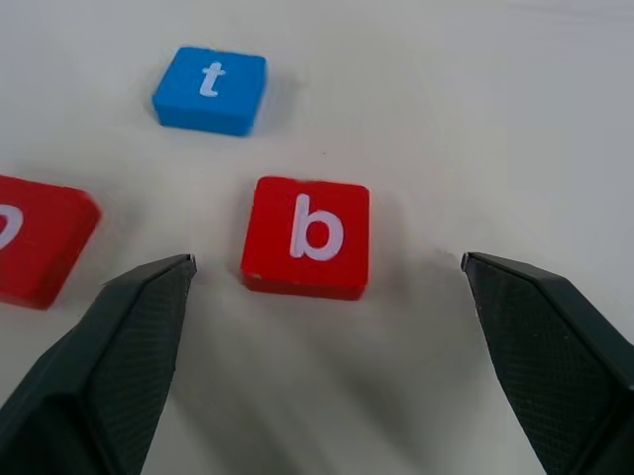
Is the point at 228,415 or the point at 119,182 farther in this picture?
the point at 119,182

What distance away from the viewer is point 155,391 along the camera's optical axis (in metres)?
0.074

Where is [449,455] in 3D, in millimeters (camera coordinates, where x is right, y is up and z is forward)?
(30, -48, 85)

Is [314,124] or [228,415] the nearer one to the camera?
[228,415]

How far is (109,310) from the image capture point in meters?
0.067

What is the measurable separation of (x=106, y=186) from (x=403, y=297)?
92 millimetres

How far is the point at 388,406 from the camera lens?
91mm

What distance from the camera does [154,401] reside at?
7.3 cm

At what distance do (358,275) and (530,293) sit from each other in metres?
0.038

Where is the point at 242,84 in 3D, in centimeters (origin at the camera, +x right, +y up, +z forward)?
(-2.2, 4.9, 12.6)

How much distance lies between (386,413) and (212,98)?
0.102 metres

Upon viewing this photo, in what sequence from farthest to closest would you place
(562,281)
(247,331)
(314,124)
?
(314,124) > (247,331) > (562,281)

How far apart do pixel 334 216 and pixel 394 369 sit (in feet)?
0.136

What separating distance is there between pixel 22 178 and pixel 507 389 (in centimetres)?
14.0

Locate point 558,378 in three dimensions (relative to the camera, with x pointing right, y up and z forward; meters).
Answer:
(0.042, -0.024, 0.065)

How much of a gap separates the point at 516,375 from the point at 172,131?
119 mm

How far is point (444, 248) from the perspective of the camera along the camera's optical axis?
11.2 cm

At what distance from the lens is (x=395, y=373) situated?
94 mm

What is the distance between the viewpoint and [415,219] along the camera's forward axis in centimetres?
11.7

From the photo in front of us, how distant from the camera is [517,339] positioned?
77mm

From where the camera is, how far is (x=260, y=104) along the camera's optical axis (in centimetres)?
13.7

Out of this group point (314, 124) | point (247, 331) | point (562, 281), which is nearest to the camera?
point (562, 281)

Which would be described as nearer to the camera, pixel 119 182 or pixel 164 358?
pixel 164 358
